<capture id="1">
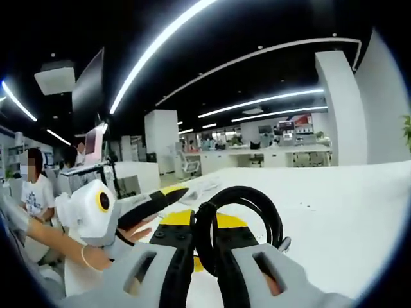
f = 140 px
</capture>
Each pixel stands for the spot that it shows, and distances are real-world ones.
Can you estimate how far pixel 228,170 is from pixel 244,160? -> roughly 7.0 feet
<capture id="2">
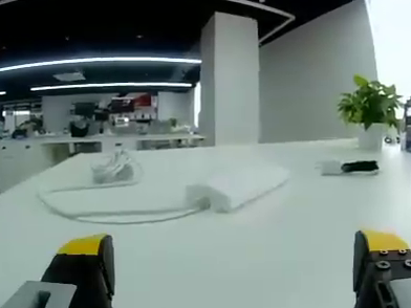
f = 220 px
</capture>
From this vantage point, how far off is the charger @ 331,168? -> roughly 1.5 feet
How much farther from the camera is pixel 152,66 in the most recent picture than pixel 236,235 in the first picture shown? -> 15.9 feet
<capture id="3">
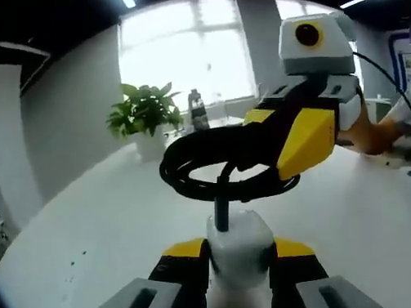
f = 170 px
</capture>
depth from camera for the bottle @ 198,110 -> roughly 2.5 feet
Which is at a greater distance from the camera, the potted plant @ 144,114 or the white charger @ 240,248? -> the potted plant
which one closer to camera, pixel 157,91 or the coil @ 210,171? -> the coil @ 210,171
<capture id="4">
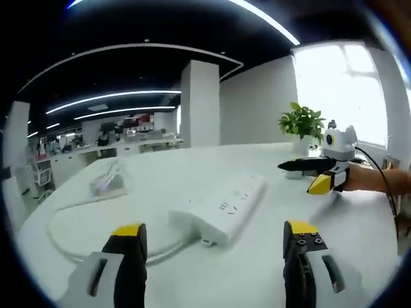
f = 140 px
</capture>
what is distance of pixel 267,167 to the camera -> roughly 1.5 feet
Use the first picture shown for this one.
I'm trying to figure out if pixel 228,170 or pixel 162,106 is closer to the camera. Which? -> pixel 228,170
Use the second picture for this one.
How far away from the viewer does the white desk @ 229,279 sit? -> roughly 0.5 feet
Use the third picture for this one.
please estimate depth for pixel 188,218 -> roughly 0.9 feet
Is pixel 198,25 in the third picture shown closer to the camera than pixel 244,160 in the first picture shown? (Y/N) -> Y
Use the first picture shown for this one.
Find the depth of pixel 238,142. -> roughly 15.2 feet
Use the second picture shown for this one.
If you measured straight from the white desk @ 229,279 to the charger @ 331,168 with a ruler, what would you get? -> roughly 1.4 feet
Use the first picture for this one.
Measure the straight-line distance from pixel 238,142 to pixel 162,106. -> roughly 10.5 feet
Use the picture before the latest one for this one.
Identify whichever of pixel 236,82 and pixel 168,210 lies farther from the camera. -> pixel 236,82
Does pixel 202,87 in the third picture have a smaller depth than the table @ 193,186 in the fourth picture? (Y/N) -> N
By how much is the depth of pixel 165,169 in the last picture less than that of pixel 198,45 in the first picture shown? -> 4.9 feet
